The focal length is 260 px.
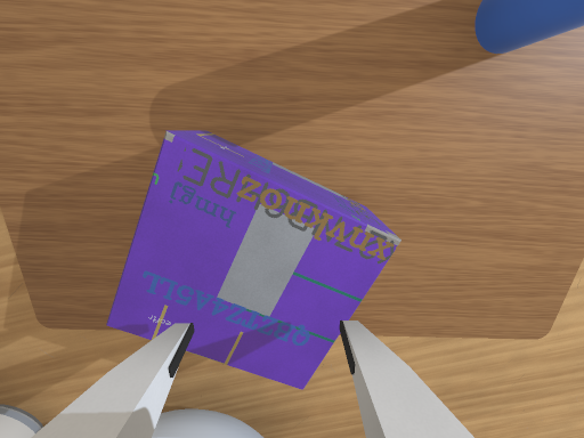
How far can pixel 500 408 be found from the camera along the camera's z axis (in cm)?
21.8

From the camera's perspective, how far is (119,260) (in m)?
0.164

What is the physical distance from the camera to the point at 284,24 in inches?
4.95

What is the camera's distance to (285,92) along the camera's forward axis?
13.5cm

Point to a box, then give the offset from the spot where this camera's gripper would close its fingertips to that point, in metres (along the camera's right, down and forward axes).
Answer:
[246,259], offset (-0.009, -0.026, 0.004)

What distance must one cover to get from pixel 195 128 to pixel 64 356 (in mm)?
193

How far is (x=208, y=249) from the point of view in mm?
106

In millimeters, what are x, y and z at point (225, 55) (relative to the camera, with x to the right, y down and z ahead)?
(-33, -82, 129)

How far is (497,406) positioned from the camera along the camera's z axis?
21.7 cm

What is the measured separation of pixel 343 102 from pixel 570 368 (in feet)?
0.894

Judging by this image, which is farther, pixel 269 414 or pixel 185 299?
pixel 269 414

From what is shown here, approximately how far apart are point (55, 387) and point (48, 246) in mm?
121

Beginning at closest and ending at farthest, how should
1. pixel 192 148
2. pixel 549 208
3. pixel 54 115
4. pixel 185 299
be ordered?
pixel 192 148, pixel 185 299, pixel 54 115, pixel 549 208

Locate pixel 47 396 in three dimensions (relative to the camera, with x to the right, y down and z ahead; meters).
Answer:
(-0.189, 0.137, 0.200)

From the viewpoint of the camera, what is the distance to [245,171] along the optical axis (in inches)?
3.80

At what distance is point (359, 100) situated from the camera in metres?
0.138

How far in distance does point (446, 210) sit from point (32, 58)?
23.6 cm

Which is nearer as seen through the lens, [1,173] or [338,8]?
[338,8]
